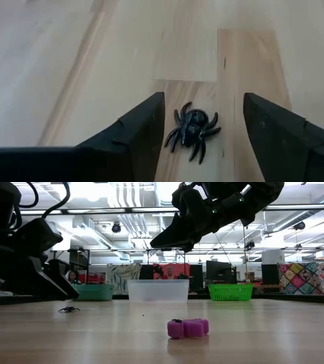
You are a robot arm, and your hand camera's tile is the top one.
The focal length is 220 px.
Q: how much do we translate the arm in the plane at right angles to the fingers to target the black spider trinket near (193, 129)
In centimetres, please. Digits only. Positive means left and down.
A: [0.5, 2.1]
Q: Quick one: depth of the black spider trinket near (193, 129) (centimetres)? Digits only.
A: 12.2
